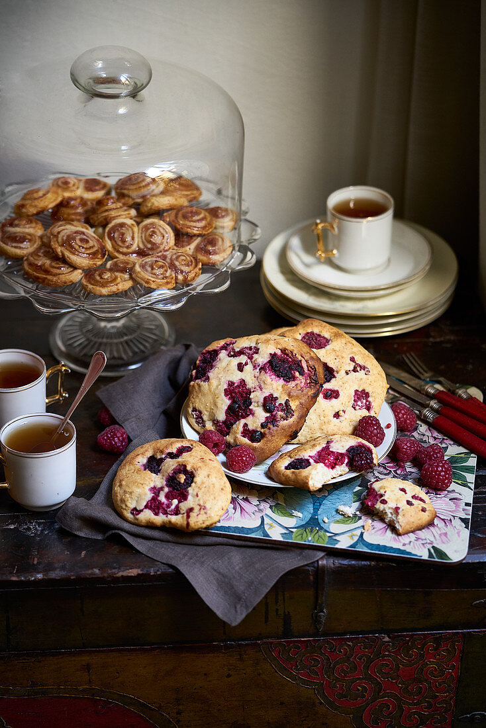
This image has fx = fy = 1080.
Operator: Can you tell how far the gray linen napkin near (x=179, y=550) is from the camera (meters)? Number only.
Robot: 0.857
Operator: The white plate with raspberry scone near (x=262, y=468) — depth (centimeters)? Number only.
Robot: 90.1
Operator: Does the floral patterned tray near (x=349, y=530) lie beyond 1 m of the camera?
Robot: No
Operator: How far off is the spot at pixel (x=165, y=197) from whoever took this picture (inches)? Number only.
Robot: 39.3
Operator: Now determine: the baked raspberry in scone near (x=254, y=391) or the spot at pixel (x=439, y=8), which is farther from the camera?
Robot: spot at pixel (x=439, y=8)
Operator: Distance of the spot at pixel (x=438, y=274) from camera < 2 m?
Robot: Yes
